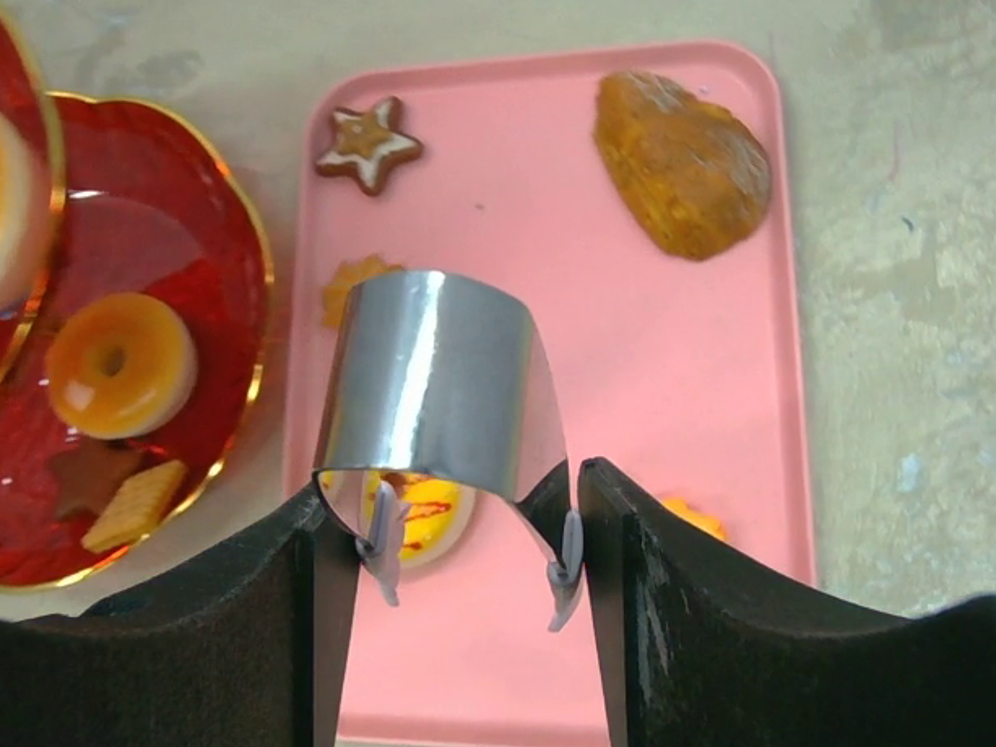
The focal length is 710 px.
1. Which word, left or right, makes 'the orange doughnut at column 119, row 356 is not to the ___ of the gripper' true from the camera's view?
Right.
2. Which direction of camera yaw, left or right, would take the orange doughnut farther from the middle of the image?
Right.
